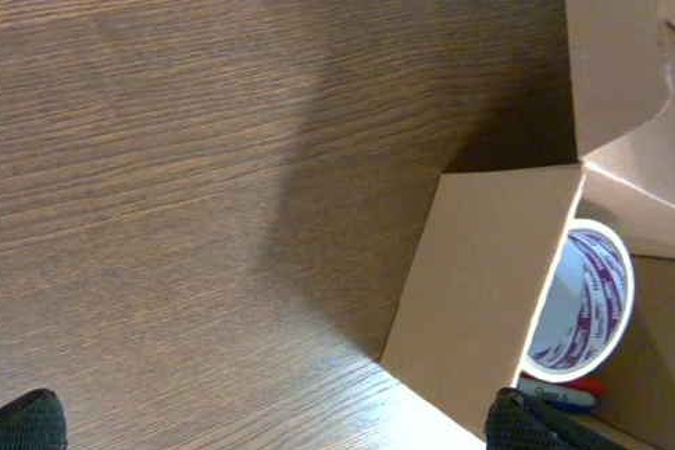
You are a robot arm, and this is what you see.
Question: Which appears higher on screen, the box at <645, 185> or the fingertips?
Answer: The box at <645, 185>

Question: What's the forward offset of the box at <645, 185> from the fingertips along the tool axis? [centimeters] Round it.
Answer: 14 centimeters

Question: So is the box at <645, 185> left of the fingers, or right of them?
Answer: Right

